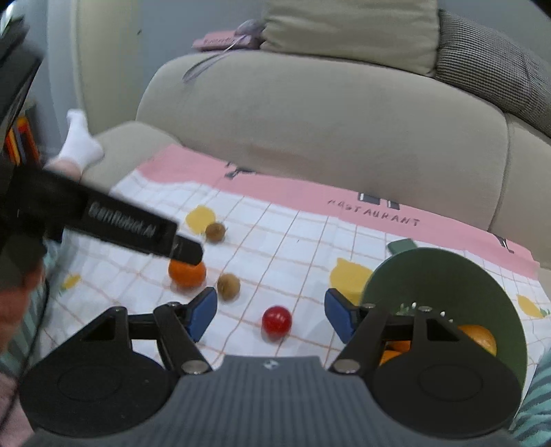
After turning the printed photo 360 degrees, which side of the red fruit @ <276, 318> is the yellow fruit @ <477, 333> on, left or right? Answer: right
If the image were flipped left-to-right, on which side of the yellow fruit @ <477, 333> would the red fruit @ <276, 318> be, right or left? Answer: right
